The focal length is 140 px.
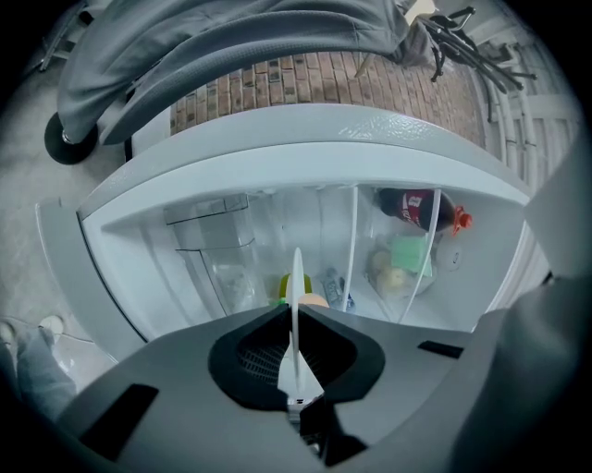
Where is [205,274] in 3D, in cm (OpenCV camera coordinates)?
(-15.0, 6.5, 21.3)

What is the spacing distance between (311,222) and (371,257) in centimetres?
29.5

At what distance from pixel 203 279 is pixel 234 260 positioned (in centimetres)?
7.6

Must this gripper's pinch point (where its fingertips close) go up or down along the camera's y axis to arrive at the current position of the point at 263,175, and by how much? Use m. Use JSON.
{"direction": "up", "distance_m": 0.084}

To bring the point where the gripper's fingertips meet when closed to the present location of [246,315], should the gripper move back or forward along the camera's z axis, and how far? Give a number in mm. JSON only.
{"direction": "back", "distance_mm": 28}

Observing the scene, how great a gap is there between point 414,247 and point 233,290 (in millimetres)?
423

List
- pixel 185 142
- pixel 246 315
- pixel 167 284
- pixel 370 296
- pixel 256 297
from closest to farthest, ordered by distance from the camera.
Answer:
pixel 185 142 → pixel 246 315 → pixel 167 284 → pixel 256 297 → pixel 370 296

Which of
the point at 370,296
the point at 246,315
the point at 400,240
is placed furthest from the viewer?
the point at 370,296

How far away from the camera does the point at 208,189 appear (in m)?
0.065

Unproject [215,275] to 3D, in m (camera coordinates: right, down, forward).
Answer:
(-0.134, 0.066, 0.215)

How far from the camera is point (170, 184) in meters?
0.061

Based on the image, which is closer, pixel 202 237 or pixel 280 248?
pixel 202 237

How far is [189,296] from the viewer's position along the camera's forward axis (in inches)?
8.72

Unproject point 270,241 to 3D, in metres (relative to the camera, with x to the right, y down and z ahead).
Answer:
(-0.084, 0.017, 0.507)

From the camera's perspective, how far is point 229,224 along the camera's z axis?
0.187 meters

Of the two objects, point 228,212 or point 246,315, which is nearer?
point 246,315

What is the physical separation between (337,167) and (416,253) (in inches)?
14.43

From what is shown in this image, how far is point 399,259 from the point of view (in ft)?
1.157

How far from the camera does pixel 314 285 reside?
565 millimetres

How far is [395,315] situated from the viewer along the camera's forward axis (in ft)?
1.198

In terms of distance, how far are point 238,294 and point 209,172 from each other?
0.231 m

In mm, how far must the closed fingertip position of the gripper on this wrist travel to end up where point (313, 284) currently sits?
493

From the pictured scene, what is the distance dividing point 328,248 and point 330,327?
1.619ft

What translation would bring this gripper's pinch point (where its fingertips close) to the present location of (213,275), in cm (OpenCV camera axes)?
(-14.5, 1.3, 10.5)

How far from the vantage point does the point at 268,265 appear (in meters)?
0.530

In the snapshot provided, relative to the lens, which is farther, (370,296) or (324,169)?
(370,296)

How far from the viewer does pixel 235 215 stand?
18.4 centimetres
